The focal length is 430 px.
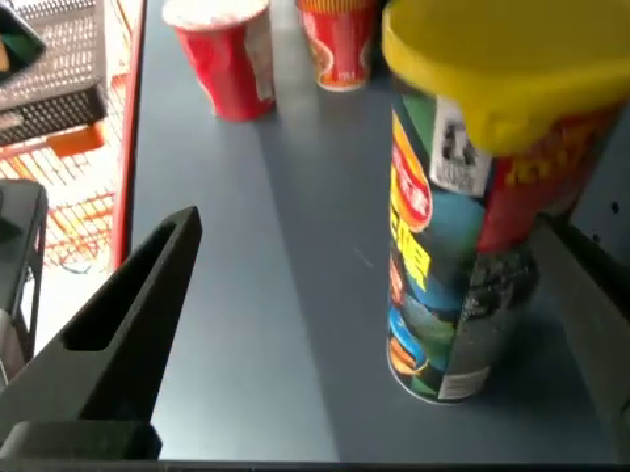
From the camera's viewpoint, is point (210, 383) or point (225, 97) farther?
point (225, 97)

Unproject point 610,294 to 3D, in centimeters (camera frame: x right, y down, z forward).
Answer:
(6.3, 1.2, 8.7)

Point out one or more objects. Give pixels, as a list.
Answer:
- wire cart basket [19,79]

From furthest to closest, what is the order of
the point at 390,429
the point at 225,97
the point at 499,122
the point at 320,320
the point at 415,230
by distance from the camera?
the point at 225,97 > the point at 320,320 > the point at 390,429 > the point at 415,230 > the point at 499,122

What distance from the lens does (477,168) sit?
0.403ft

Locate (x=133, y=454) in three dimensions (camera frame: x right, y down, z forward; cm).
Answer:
(-2.6, 3.1, 6.2)

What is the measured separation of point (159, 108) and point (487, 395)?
0.441 meters

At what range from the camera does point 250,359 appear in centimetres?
28.9

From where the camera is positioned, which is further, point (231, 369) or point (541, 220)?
point (231, 369)

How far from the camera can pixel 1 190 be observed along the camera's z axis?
547 mm

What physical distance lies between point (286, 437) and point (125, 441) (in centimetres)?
21.3

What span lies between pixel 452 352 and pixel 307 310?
0.417 ft

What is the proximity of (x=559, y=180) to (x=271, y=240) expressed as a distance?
25.6 cm

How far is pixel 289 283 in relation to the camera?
0.325 meters

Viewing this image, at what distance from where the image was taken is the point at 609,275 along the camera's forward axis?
0.302ft

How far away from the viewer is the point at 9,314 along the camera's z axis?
446 millimetres

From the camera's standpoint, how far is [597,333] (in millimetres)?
88

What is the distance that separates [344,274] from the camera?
1.071 feet
